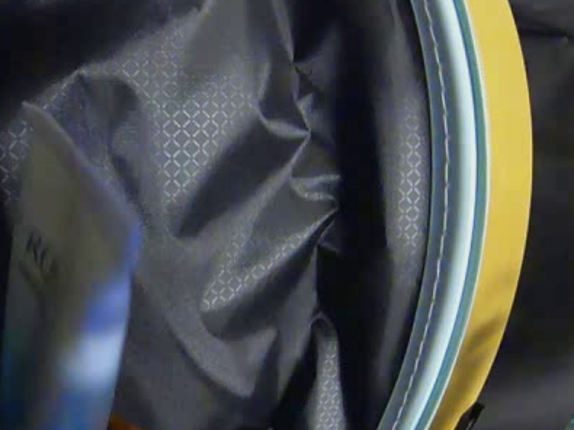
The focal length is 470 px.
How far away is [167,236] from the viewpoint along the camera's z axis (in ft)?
0.509

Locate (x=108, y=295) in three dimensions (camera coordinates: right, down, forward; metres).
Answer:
(-0.034, 0.018, 0.083)

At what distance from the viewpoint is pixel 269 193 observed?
0.182 metres

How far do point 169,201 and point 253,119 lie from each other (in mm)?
49

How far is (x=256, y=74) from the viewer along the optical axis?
173mm

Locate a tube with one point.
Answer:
(66,343)

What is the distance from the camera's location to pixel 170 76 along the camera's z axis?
0.145 metres

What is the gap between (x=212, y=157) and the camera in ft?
0.525

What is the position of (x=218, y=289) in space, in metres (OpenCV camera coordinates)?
(-0.026, 0.033, 0.176)

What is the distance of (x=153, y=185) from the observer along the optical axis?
147 millimetres

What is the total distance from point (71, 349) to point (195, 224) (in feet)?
0.282

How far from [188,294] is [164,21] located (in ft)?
0.365

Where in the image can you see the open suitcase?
[471, 137]

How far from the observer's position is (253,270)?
18.5cm

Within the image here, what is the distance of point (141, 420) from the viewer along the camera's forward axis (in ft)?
0.522
